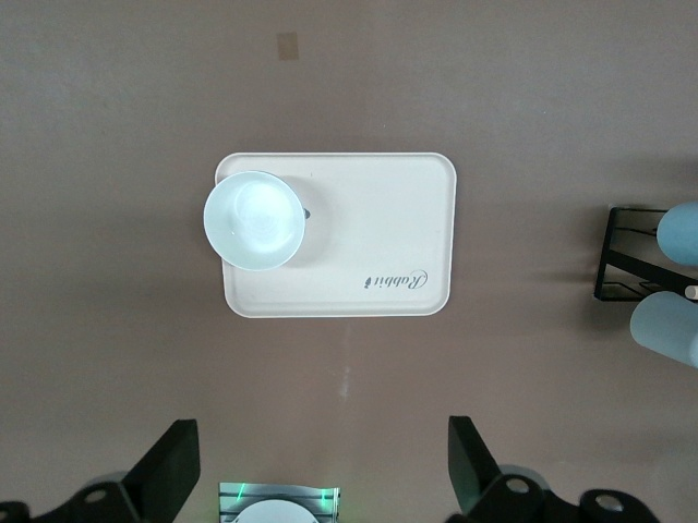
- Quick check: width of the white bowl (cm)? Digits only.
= 11.9
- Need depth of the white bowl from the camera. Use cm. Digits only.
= 53.6
